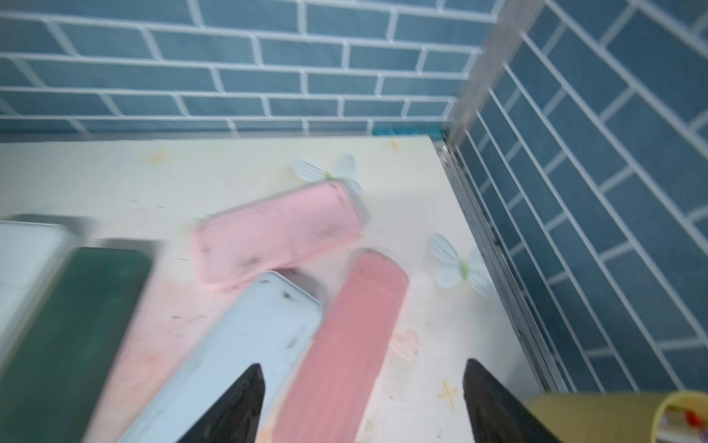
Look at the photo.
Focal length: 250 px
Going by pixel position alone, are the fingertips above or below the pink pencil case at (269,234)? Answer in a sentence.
The fingertips appear below the pink pencil case at (269,234) in the camera image.
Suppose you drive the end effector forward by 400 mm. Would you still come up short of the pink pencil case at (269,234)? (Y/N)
N
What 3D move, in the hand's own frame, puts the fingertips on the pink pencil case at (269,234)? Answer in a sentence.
In the end effector's own frame, reaching the pink pencil case at (269,234) takes a move of 112 mm to the left, 58 mm down and 212 mm forward.
